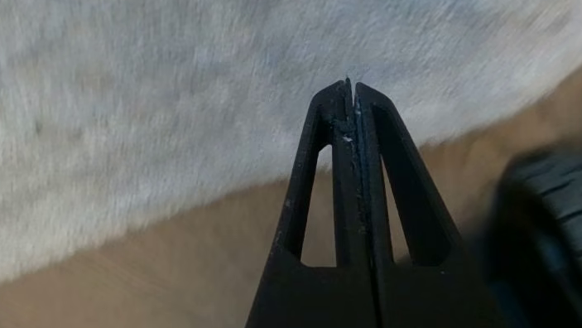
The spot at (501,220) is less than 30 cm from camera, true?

no

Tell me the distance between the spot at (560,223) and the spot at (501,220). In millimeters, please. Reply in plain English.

The direct distance between the spot at (560,223) and the spot at (501,220) works out to 80 mm.

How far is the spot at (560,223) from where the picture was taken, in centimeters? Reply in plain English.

Looking through the camera, the spot at (560,223) is about 36.0 cm away.

